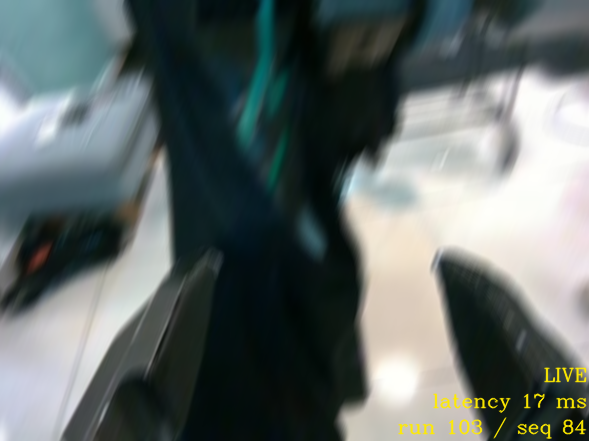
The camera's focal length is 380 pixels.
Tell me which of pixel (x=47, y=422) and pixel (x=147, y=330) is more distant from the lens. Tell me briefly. The more distant is pixel (x=47, y=422).
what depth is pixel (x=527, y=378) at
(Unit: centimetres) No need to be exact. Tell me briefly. That's 7 centimetres.
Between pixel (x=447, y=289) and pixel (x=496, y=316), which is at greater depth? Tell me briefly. That's pixel (x=447, y=289).
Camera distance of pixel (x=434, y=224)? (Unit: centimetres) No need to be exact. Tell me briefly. Somewhere near 115 centimetres.
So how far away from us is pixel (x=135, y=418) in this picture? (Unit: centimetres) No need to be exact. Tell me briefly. 7 centimetres from the camera.
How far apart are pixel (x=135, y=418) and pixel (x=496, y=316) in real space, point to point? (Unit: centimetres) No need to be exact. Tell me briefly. roughly 7 centimetres
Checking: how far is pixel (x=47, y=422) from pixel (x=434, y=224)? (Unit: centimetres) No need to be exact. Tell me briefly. Looks like 117 centimetres.
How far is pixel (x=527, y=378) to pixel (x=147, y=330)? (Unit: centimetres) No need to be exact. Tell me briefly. It's about 7 centimetres.
